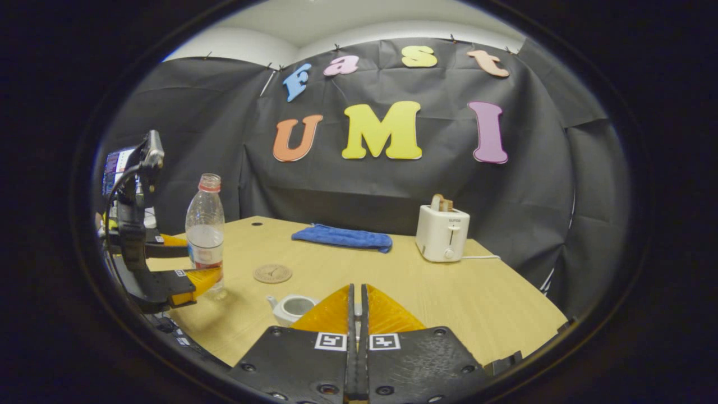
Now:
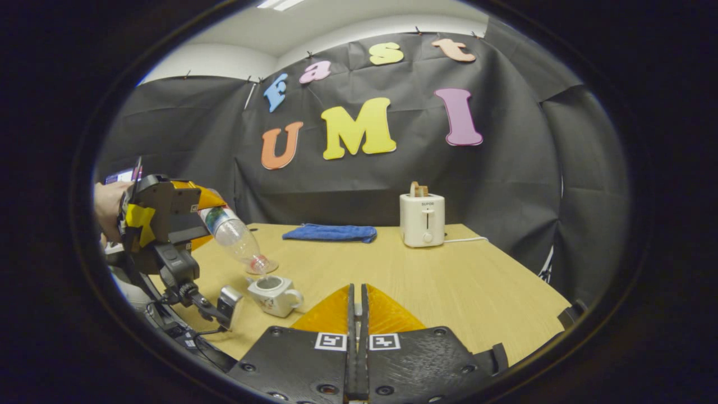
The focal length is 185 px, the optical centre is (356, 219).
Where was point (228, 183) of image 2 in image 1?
[234, 171]
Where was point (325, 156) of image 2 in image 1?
[344, 154]
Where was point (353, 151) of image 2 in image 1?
[375, 154]
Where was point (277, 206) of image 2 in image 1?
[284, 201]
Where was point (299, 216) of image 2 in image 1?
[307, 214]
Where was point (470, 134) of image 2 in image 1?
[497, 152]
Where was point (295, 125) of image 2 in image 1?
[314, 118]
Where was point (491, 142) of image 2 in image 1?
[514, 162]
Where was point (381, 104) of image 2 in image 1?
[410, 108]
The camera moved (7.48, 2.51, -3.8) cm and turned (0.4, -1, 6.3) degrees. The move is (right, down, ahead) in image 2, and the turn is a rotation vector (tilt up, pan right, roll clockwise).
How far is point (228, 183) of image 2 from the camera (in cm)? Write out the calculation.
Same point in image 1: (234, 171)
Lens distortion: too large to triangulate
Depth: about 119.3 cm
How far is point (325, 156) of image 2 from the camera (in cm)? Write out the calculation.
Same point in image 1: (344, 154)
Lens distortion: too large to triangulate
Depth: about 87.5 cm
